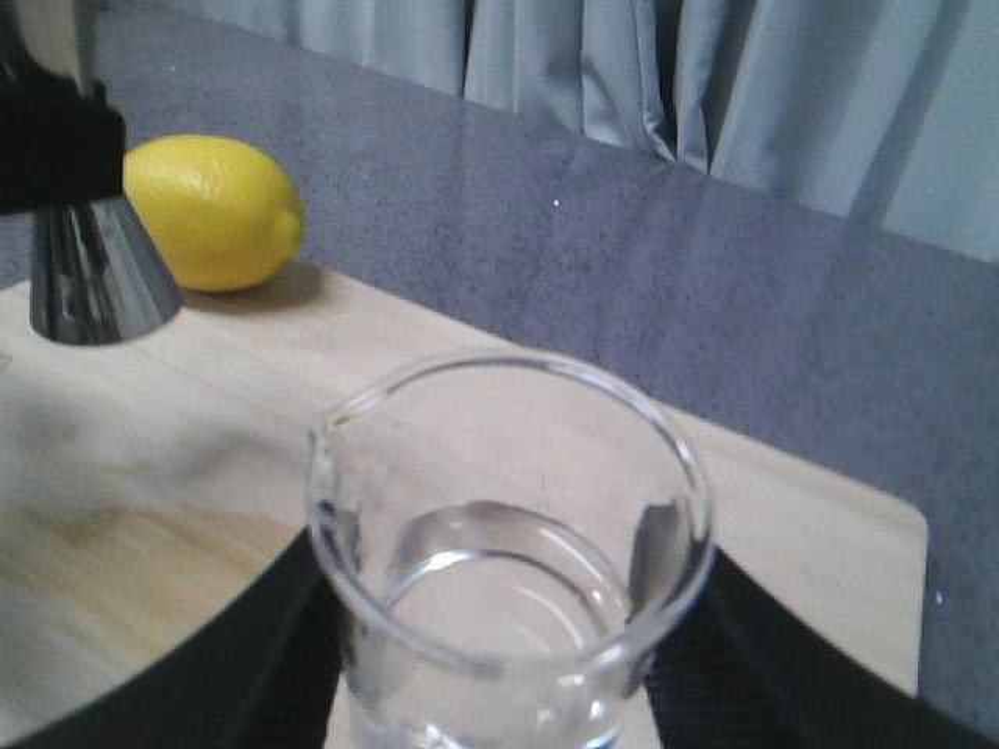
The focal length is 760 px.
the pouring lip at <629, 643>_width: 5 cm
